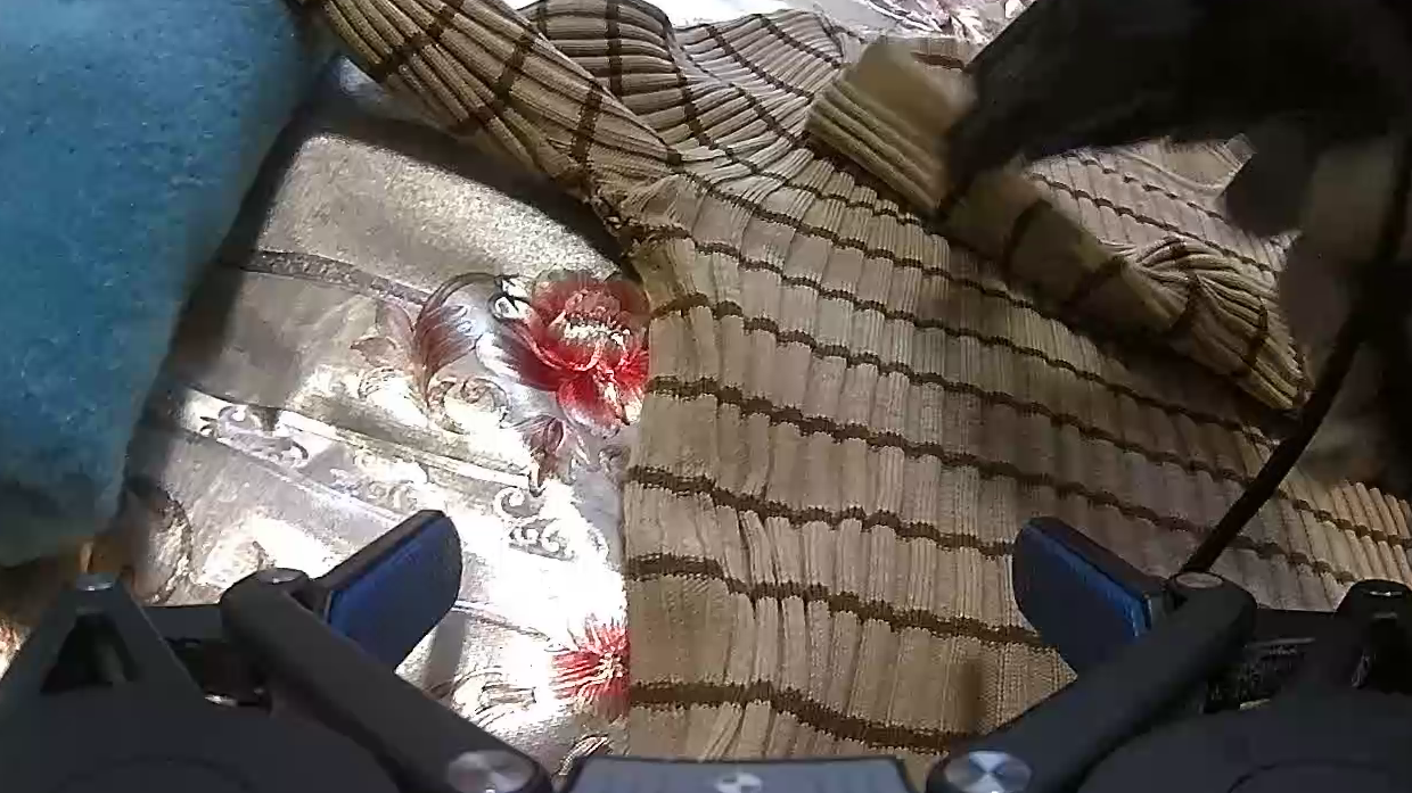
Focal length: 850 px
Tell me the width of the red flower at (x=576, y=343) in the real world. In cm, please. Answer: Around 4.0 centimeters, I'd say.
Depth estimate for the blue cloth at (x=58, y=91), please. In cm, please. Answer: It's about 14.0 centimeters away.
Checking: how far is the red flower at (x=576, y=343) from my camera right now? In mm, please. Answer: Looks like 223 millimeters.
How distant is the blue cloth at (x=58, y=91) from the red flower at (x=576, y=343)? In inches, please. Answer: Roughly 5.9 inches in a straight line.
